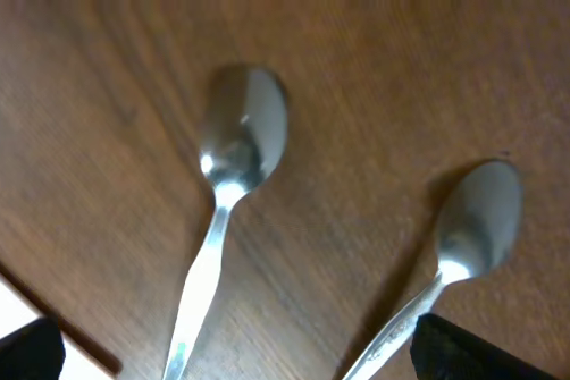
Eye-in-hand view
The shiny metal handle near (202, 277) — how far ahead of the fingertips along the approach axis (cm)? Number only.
5
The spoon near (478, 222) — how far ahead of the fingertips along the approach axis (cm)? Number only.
5
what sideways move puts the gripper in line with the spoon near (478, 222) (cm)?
9 right
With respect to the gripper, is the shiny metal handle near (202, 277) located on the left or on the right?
left
